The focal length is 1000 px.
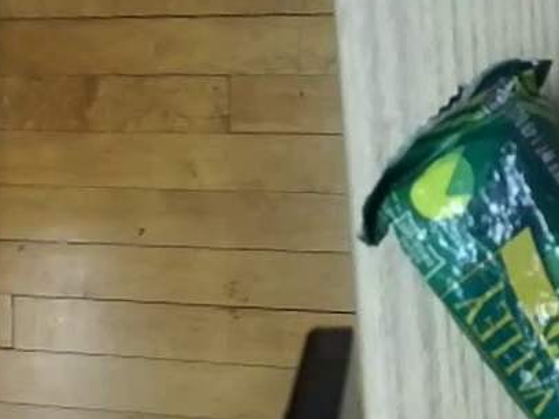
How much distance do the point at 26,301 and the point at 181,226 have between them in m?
0.181

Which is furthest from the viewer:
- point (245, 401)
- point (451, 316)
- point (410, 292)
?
point (245, 401)

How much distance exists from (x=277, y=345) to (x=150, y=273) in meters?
0.143

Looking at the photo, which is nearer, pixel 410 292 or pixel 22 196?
pixel 410 292

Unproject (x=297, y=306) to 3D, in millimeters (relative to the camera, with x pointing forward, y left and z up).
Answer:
(931, -18, -89)

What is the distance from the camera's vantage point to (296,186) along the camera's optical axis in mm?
931

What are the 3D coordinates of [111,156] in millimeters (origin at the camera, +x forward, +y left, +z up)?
(998, 156, 49)

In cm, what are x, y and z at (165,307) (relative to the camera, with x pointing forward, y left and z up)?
(97.8, 10.6, -9.4)

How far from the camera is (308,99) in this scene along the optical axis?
92.7cm

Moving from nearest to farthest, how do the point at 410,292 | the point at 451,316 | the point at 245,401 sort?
1. the point at 451,316
2. the point at 410,292
3. the point at 245,401

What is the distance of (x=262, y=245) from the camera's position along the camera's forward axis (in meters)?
0.943

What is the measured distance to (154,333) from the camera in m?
0.982

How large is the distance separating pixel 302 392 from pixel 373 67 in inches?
4.81

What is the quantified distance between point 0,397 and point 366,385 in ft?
2.838

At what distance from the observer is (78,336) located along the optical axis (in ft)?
3.319

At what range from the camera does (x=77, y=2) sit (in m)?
1.011

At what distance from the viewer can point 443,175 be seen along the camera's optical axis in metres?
0.207

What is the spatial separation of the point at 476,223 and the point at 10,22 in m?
0.903

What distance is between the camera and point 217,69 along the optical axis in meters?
0.958

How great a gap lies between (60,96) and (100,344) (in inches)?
9.52

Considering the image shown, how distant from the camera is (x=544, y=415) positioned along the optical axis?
19.9cm

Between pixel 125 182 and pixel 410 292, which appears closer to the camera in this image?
pixel 410 292
